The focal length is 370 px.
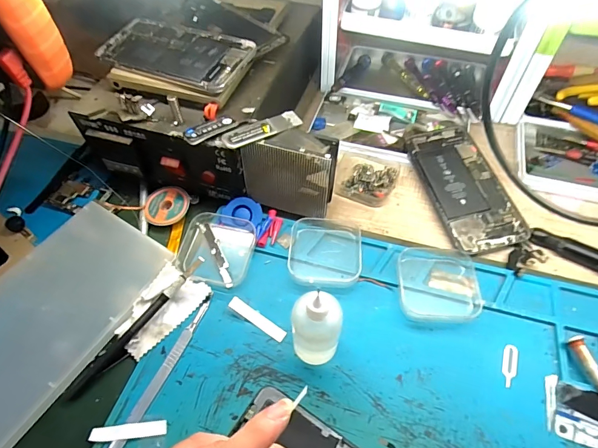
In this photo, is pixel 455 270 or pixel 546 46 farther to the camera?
pixel 546 46

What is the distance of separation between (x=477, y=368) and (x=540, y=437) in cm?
5.5

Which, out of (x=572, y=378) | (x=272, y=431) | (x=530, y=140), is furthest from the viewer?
(x=530, y=140)

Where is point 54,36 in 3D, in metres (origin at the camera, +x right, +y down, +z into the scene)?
(-0.168, -0.129, 0.257)

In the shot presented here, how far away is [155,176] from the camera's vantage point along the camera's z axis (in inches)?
14.47

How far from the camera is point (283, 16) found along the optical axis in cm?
39.1

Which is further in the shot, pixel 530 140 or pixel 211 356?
pixel 530 140

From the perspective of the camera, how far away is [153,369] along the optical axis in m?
0.285

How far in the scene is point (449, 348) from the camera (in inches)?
11.49

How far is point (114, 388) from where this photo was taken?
0.278 metres

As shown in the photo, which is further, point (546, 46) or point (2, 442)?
point (546, 46)

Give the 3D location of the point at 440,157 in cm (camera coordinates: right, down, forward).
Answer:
(14.7, -6.9, 38.8)

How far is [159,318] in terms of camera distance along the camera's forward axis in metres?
0.306

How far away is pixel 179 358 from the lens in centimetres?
29.1

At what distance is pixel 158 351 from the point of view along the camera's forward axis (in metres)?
0.293

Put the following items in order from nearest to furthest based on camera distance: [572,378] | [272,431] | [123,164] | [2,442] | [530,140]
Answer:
[272,431], [2,442], [572,378], [123,164], [530,140]

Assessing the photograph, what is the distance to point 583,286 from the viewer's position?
0.316 metres

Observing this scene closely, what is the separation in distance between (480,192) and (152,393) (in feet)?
1.110

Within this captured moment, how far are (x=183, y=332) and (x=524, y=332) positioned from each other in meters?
0.272

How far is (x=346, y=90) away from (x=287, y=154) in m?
0.209

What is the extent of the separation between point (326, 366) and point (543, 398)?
0.157 m

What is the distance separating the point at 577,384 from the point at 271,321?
230 mm

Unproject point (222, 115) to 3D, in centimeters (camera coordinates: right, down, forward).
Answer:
(-6.6, -9.4, 32.4)
